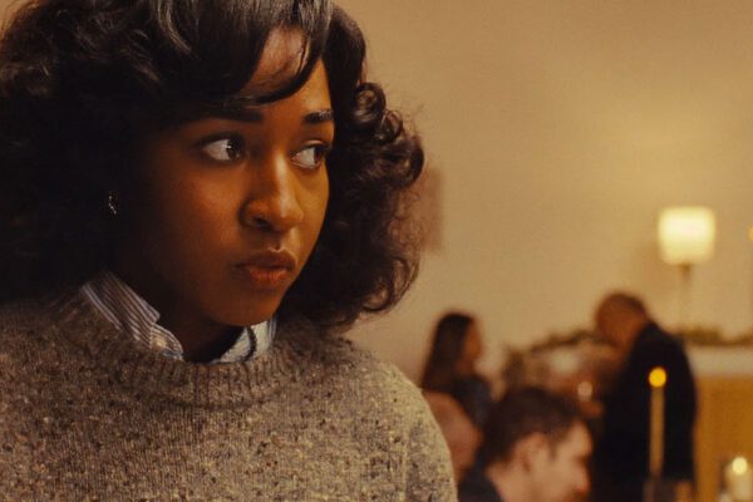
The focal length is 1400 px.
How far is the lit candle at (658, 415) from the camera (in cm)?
223.8
